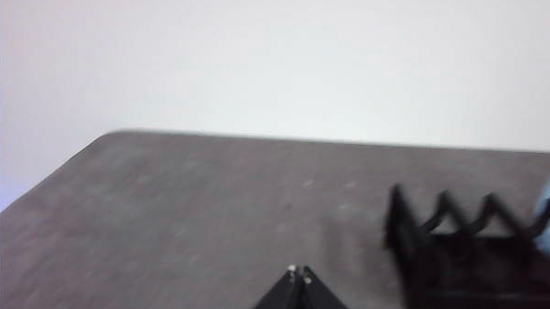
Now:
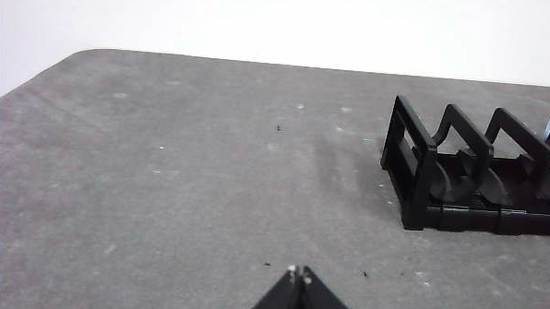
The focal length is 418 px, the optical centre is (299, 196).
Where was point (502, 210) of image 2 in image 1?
[497, 294]
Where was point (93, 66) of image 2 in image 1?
[119, 149]
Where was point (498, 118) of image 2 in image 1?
[488, 204]
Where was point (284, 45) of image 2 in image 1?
[293, 122]
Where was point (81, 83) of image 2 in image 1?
[109, 167]
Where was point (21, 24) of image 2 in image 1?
[54, 109]
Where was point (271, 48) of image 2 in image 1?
[281, 125]
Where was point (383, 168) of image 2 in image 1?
[385, 247]
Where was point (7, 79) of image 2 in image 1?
[39, 158]
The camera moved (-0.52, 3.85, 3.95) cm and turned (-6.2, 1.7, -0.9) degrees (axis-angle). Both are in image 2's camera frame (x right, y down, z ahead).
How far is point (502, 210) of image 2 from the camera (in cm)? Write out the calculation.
Match in image 1: (497, 294)
Lens distortion: small
With the camera's turn undone = (497, 294) rotated by (6.2, -1.7, 0.9) degrees = (477, 249)
Shift in y = 249 - 210 = 39 px
Pixels from centre = 249 - 196 = 53 px
Depth = (focal length * move down - pixels from centre * move ahead) / shift = (418 * 3.85 - 53 * 3.95) / 39 = (1609.3 - 209.35) / 39 = 1399.95 / 39 = 35.9 cm
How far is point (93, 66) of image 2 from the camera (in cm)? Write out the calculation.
Match in image 1: (119, 149)
Lens distortion: small
With the camera's turn undone = (119, 149) rotated by (6.2, -1.7, 0.9) degrees = (102, 98)
Shift in y = 98 - 66 = 32 px
Pixels from centre = 98 - 196 = -98 px
Depth = (focal length * move down - pixels from centre * move ahead) / shift = (418 * 3.85 - (-98) * 3.95) / 32 = (1609.3 - (-387.1)) / 32 = 1996.4 / 32 = 62.4 cm
